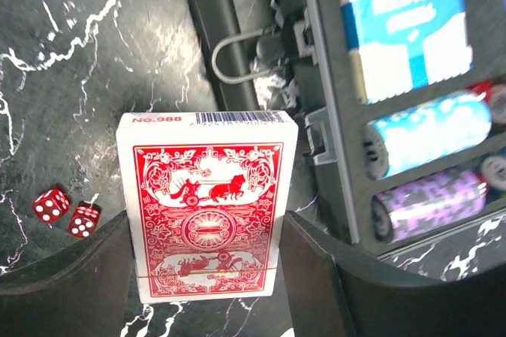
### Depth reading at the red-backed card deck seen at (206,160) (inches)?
about 4.6 inches

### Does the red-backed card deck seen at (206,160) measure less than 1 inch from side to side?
nope

